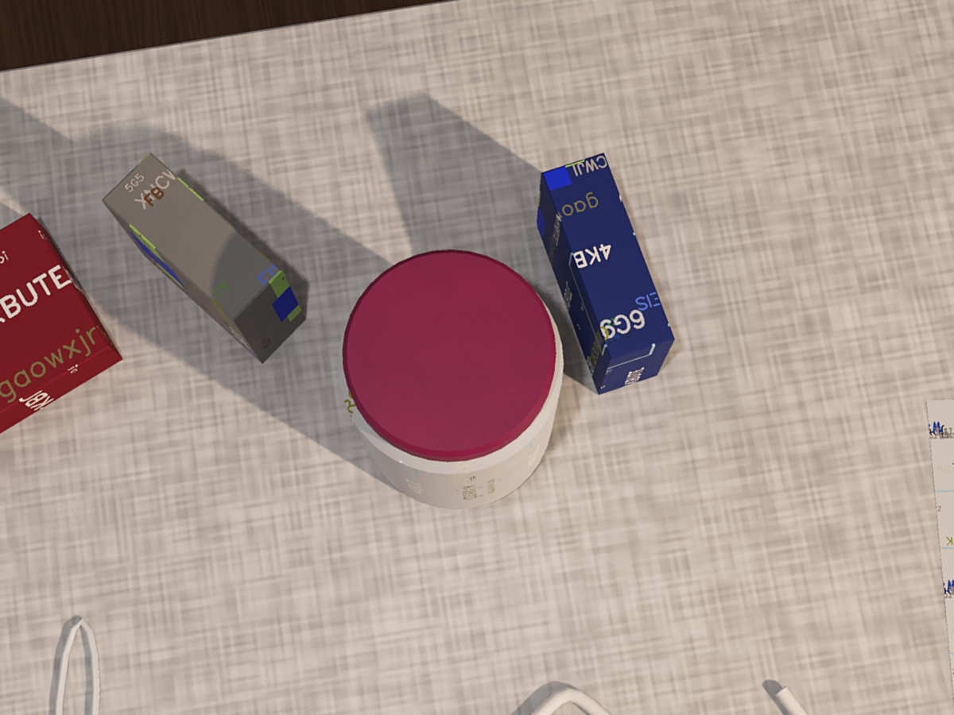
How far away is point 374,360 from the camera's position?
553mm

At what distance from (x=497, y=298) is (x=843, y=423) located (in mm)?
208

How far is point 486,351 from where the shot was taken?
554 millimetres

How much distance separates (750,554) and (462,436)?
18.5 centimetres

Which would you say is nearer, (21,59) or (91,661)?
(91,661)

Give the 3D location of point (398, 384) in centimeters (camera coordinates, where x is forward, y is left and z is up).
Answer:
(55.1, 3.0, -1.0)

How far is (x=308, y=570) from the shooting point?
663 mm

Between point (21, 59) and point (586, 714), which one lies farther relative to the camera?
point (21, 59)

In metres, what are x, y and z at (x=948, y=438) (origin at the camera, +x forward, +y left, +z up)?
(0.674, -0.219, -0.038)

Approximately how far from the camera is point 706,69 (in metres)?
0.719

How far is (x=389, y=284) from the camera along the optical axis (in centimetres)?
56.0

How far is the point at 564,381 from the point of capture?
2.239 ft

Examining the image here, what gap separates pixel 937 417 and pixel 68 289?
40.7 centimetres

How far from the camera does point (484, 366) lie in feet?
1.812

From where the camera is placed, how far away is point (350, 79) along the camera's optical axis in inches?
28.33

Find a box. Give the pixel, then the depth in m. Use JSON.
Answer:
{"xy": [602, 274], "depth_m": 0.620}

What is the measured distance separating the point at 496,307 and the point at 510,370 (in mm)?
25

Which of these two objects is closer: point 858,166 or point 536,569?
point 536,569
